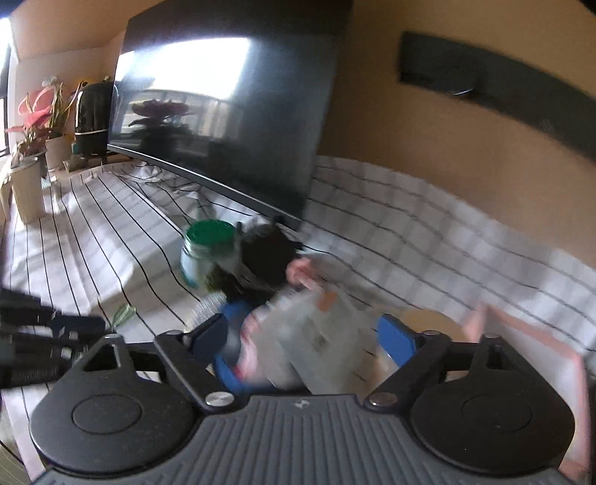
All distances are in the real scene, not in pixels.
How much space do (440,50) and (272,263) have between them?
369mm

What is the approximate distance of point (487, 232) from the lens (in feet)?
0.949

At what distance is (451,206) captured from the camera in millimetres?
312

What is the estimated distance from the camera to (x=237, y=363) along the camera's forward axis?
237 millimetres

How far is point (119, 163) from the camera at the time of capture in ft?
2.389

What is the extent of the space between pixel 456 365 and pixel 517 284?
335 millimetres

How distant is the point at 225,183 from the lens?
0.398m

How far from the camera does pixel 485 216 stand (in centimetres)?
28.4

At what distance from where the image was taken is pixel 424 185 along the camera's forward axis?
327 mm

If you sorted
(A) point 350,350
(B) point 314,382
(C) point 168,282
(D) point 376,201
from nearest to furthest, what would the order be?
(B) point 314,382 → (A) point 350,350 → (C) point 168,282 → (D) point 376,201

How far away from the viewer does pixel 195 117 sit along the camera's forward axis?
1.325 feet

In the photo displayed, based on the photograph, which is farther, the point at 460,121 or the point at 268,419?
the point at 460,121

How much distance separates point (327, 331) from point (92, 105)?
0.923 meters

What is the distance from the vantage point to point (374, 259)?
37.4cm

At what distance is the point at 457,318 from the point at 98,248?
554 mm

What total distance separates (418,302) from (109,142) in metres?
0.902

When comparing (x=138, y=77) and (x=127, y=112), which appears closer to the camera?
(x=138, y=77)

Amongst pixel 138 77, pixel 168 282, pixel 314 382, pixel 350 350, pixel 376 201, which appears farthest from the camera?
pixel 138 77

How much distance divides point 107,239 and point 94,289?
92 mm

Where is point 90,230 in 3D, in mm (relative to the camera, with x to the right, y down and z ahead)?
(-375, -38, 393)

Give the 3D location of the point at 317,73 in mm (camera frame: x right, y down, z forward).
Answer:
(18, -200, 266)

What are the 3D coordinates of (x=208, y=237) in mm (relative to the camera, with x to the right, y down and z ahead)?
(-113, -19, 327)

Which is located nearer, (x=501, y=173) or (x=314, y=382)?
(x=314, y=382)
